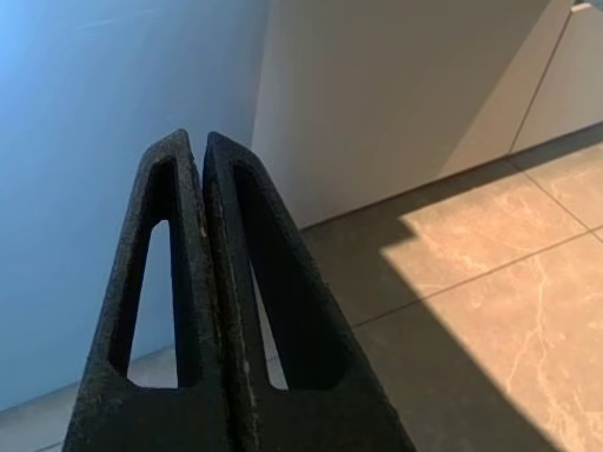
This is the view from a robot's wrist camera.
* **the tiled floor at 555,323 depth (from camera):** 1.41 m.
* **true distance the spot at pixel 443,383 to the spot at pixel 583,371:** 0.23 m.
